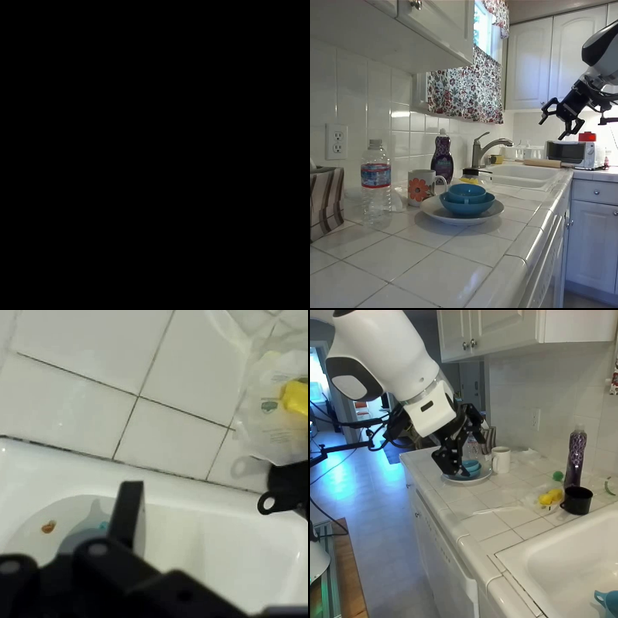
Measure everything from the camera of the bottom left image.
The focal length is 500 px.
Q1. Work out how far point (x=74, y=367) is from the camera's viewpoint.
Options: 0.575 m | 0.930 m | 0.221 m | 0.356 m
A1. 0.356 m

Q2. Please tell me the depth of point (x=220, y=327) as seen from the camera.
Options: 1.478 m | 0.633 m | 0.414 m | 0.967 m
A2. 0.414 m

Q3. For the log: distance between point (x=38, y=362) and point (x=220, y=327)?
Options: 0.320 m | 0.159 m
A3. 0.159 m

